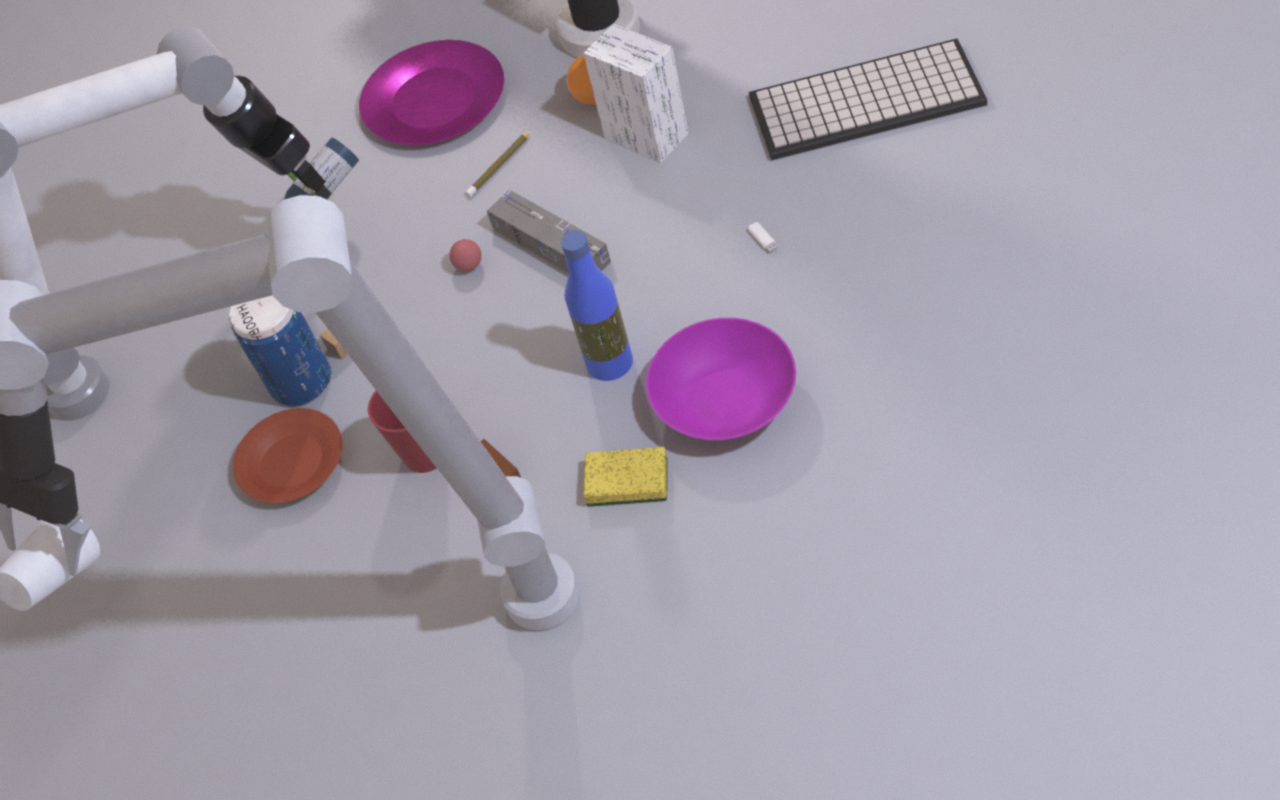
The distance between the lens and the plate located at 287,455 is 6.4 feet.
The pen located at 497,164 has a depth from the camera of 7.1 feet.
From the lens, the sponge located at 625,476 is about 6.0 feet away.
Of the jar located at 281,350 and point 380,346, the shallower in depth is point 380,346.
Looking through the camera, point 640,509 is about 6.0 feet away.
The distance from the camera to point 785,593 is 5.7 feet.
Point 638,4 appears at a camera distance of 7.7 feet.
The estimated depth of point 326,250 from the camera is 4.0 feet.
